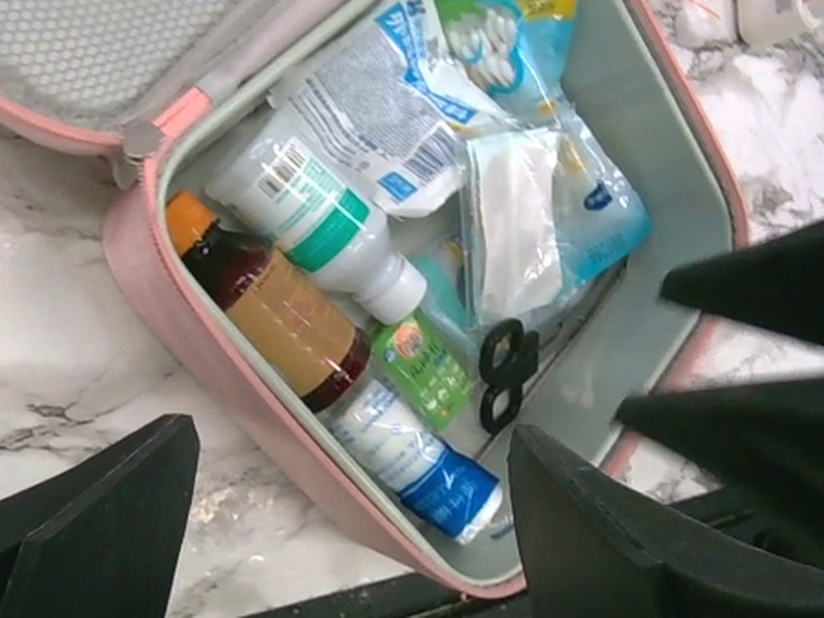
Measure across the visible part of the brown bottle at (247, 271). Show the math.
Real size ≈ 9.9 cm
Opposite edges: (179, 194), (350, 387)
Apparent size = √((350 - 179)² + (387 - 194)²) = 258 px
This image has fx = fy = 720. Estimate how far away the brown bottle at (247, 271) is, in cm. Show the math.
Distance from the camera = focal length × real size / apparent size = 720 × 9.9 / 258 = 27.6 cm
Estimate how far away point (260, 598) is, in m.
0.33
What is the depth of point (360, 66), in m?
0.31
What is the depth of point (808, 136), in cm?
55.5
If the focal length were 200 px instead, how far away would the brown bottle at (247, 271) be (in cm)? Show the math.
Distance from the camera = focal length × real size / apparent size = 200 × 9.9 / 258 = 7.7 cm
